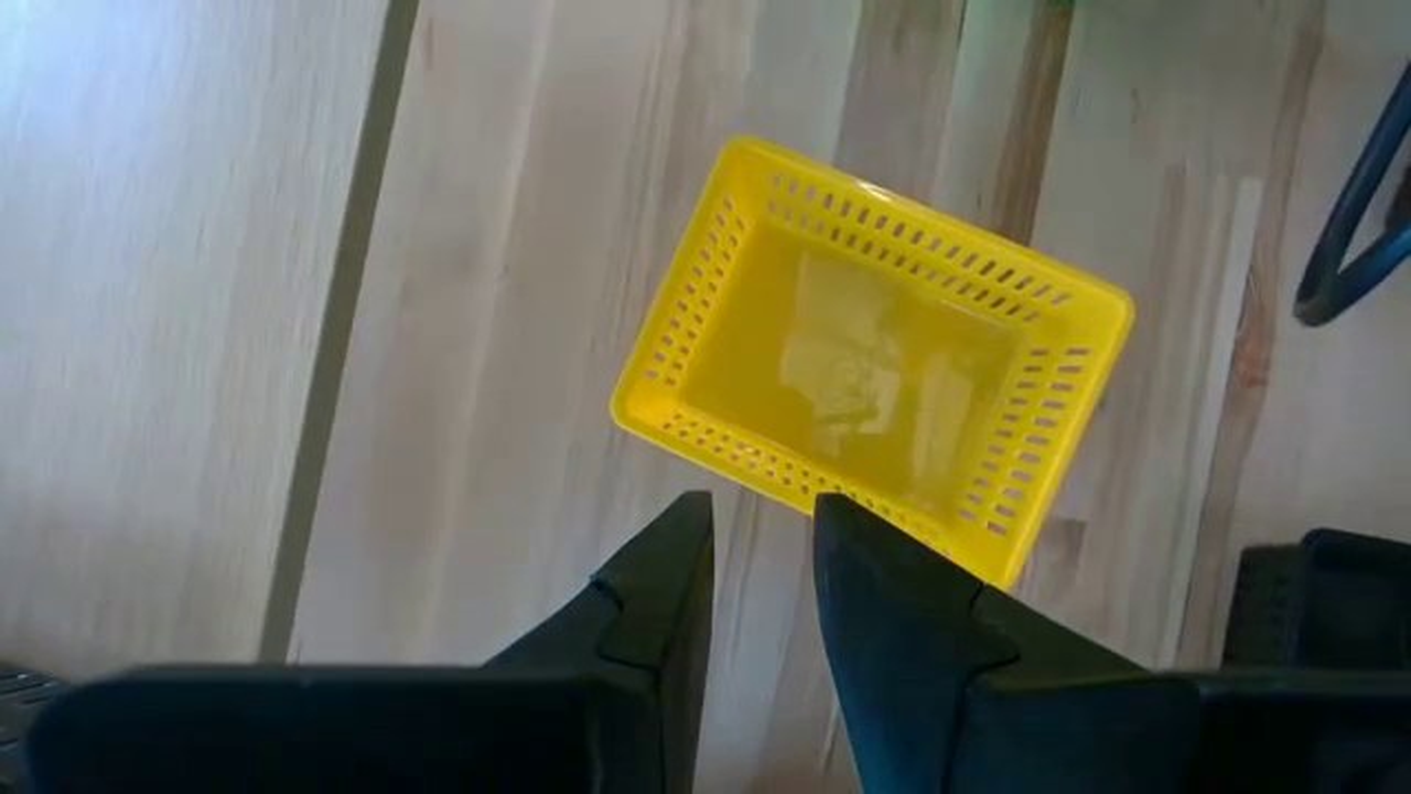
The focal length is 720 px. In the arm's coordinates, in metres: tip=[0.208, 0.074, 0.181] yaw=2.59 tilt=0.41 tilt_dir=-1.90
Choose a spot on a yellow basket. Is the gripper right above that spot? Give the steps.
Yellow basket: pixel (871, 365)
Going straight down, the gripper lands at: (781, 475)
Gap right in the picture ≈ 0.039 m
Gap up in the picture ≈ 0.044 m
Picture right, in the arm's axes = (cos(yaw), sin(yaw)) = (cos(2.59), sin(2.59)) = (-0.852, 0.524)
Picture up, in the arm's axes = (-sin(yaw), cos(yaw)) = (-0.524, -0.852)
Move = gap right × picture right + gap up × picture up = 0.039 × (-0.852, 0.524) + 0.044 × (-0.524, -0.852) = (-0.056, -0.017) m
Goal = tip + move = (0.208, 0.074) + (-0.056, -0.017) = (0.152, 0.057) m
Distance to move = √((-0.056)² + (-0.017)²) = 0.059 m
Lined up (within 0.02 m)? 0.059 ≥ 0.02, so no
